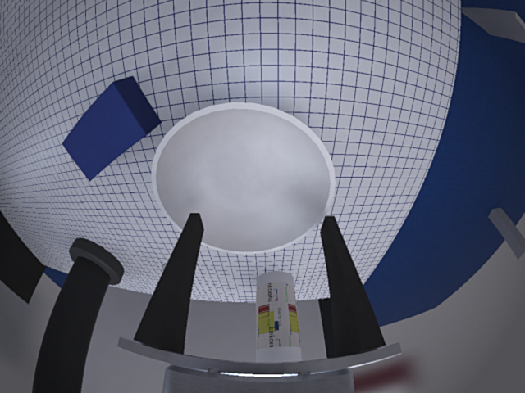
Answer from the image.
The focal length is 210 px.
Is the bowl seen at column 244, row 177 left or right of the robot hand? Answer: left
depth of the block
Answer in centimeters. Answer: 9.3 centimeters
How far forward is the bowl, measured from the fingertips along where the gripper points? Answer in centimeters. Answer: 2.7 centimeters
lateral delta fingertips to the bottle
Answer in centimeters. Answer: right 1.5 centimeters
